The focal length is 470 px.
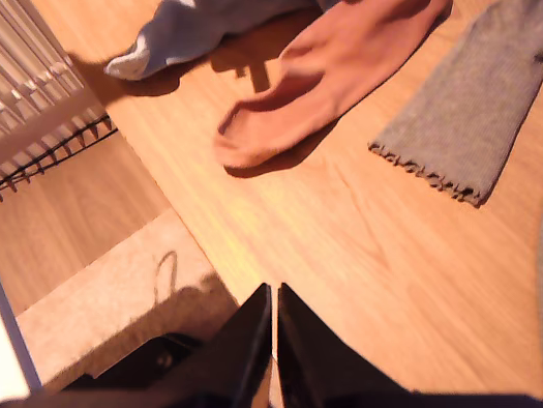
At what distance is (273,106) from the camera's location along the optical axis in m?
0.373

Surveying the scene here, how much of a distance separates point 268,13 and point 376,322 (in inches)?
11.22

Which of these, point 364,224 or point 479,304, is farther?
point 364,224

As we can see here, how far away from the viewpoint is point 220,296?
1.086 metres

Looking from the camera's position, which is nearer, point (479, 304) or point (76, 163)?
point (479, 304)

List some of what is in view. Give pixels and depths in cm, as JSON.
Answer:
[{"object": "grey sock", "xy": [487, 115], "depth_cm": 34.3}]

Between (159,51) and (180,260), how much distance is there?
79.9 centimetres

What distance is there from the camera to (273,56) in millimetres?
410

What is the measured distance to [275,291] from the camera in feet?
1.013

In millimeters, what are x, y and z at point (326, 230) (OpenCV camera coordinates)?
(39, 19, 334)

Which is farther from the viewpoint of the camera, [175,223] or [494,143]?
[175,223]

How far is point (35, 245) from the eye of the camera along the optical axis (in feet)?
4.002

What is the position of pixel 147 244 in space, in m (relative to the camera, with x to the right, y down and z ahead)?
(-0.310, 0.102, 1.168)

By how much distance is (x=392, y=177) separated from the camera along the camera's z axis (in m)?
0.344

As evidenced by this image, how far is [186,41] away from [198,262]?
78.2cm

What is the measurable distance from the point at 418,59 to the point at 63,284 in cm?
104.8

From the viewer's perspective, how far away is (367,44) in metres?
0.375

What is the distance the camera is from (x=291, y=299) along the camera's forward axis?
11.8 cm
